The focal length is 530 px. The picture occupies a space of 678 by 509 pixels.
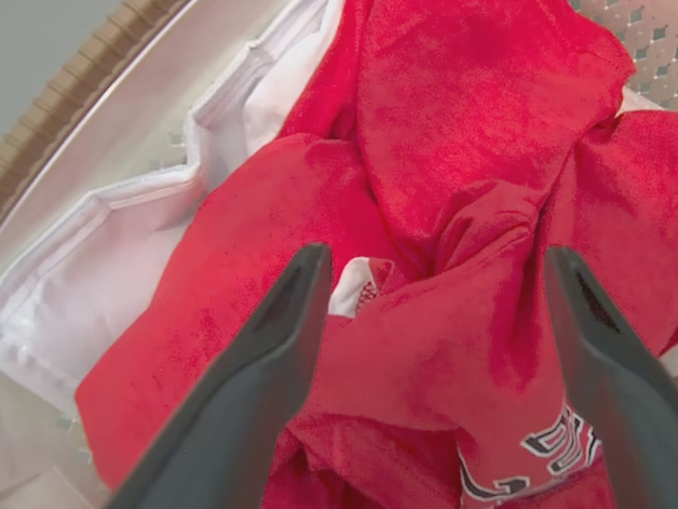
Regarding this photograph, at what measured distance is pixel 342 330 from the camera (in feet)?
0.510

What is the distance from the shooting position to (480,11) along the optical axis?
194 millimetres

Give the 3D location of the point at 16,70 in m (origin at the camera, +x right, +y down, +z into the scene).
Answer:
(-0.192, -0.111, 0.339)

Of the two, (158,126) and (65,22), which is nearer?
(158,126)

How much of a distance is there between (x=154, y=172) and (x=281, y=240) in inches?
2.18

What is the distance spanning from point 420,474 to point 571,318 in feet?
0.310

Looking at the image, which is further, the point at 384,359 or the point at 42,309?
the point at 42,309

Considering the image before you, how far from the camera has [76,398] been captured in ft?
0.608

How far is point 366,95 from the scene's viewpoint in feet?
0.669

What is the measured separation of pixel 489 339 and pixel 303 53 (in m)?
0.141

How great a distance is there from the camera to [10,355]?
0.584 feet

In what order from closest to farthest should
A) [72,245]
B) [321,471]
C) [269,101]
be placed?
[321,471] < [72,245] < [269,101]

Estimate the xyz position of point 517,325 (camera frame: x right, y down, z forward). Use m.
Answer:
(0.054, 0.021, 0.152)

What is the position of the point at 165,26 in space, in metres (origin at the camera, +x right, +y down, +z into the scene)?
(-0.056, -0.076, 0.180)

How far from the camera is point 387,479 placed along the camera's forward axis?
0.520ft

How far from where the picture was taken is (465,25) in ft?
0.640

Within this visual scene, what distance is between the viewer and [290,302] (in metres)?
0.089

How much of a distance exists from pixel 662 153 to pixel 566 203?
43mm

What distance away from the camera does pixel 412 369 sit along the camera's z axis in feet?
0.480

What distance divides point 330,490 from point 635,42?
220 millimetres

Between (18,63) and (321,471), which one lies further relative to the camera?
(18,63)

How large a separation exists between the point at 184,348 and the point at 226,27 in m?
0.115

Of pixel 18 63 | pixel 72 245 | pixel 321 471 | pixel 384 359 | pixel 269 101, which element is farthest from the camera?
pixel 18 63
